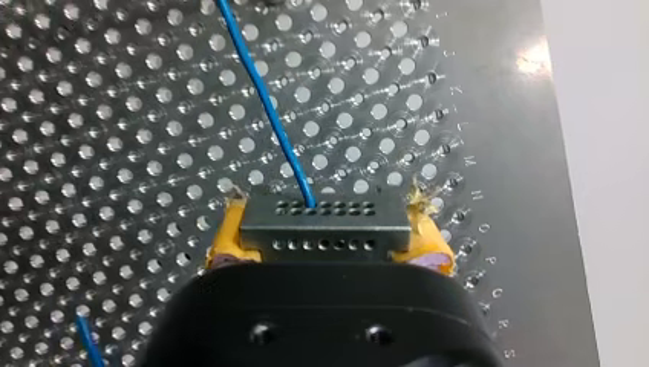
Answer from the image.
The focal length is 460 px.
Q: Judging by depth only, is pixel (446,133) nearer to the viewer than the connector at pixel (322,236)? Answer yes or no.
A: No
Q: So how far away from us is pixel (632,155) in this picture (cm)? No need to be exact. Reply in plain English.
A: Along the camera's viewing axis, pixel (632,155) is 26 centimeters out.
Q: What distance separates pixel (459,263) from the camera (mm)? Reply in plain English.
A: Pixel (459,263) is at a depth of 270 millimeters.
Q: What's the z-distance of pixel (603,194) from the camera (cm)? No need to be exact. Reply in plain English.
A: Pixel (603,194) sits 27 centimeters from the camera.
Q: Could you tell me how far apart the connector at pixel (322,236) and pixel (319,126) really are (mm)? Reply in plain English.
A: Straight-line distance, the connector at pixel (322,236) to pixel (319,126): 156 millimeters.
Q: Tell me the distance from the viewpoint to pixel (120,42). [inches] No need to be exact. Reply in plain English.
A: The distance from the camera to pixel (120,42) is 11 inches.
